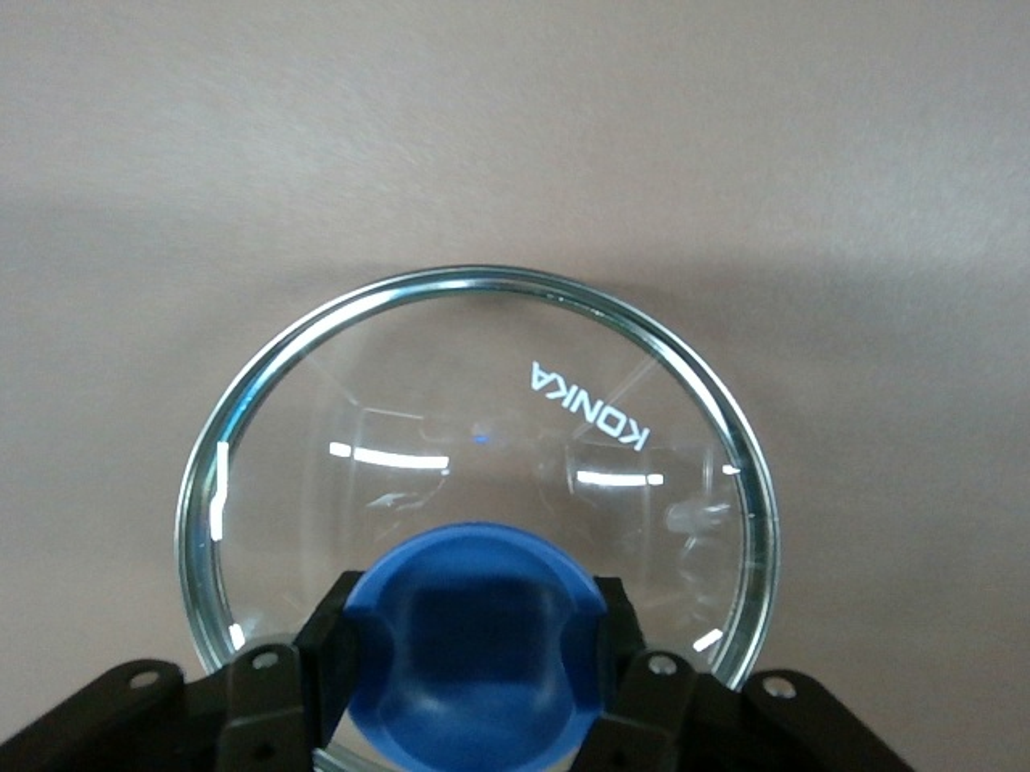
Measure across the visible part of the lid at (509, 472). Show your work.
Physical span ≈ 15.9 cm
Opposite edges: (189, 464), (768, 480)
Span in pixels = √((768 - 189)² + (480 - 464)²) = 579 px
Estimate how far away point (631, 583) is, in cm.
21.5
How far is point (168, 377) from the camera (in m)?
0.245
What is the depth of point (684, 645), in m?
0.210
